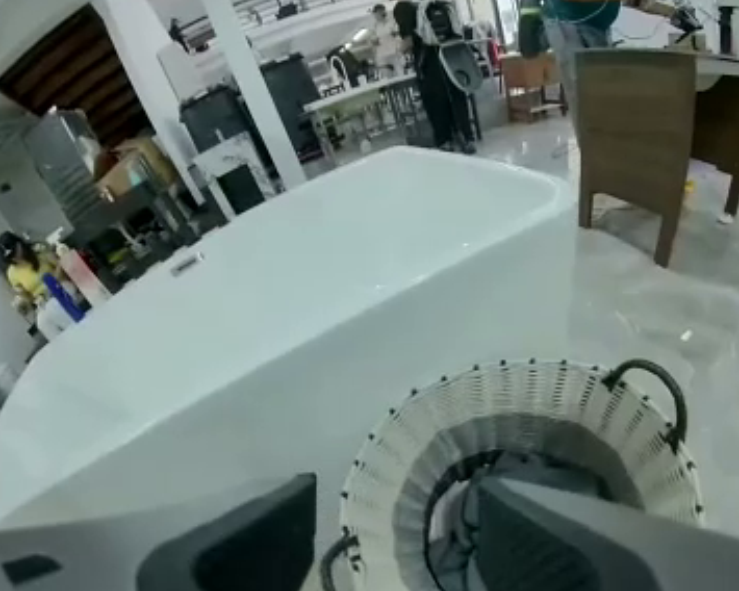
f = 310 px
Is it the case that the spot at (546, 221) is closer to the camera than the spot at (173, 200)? yep
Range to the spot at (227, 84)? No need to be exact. approx. 9 feet
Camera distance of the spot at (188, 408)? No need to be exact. approx. 1 foot
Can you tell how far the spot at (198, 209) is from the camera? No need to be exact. approx. 10 feet
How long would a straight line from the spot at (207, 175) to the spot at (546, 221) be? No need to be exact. approx. 9 feet
